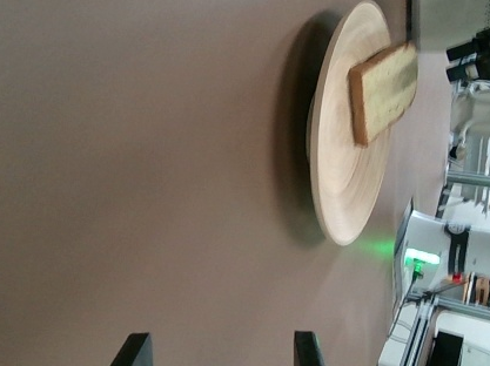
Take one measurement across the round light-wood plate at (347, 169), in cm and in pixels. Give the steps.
True size ~ 28.1 cm
Opposite edges: (349, 13), (349, 243)
Apparent size = 243 - 13 = 230 px
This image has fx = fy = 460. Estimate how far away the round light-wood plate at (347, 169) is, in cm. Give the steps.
Depth = focal length * true size / apparent size = 460 * 28.1 / 230 = 56.2 cm
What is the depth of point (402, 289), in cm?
111.5
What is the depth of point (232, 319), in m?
0.429
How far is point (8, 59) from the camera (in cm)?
21.3
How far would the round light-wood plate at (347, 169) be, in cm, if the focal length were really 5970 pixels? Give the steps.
Depth = focal length * true size / apparent size = 5970 * 28.1 / 230 = 729.4 cm
